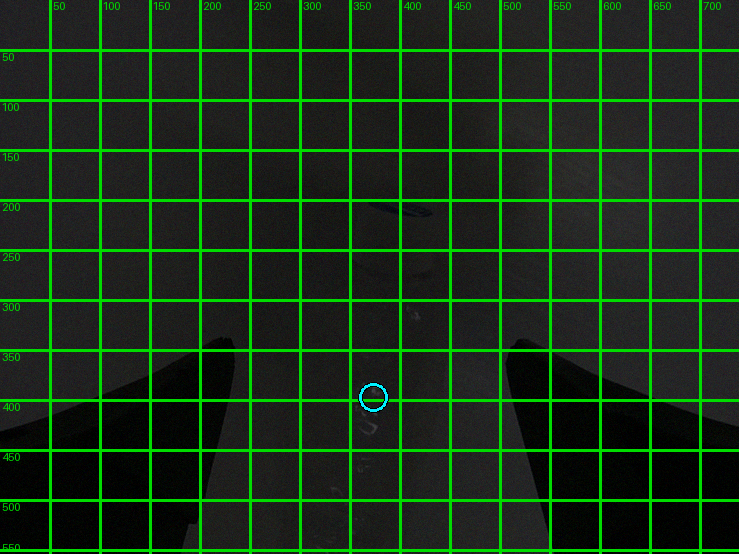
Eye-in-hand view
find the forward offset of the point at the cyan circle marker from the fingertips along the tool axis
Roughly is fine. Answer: Roughly 28 millimetres.
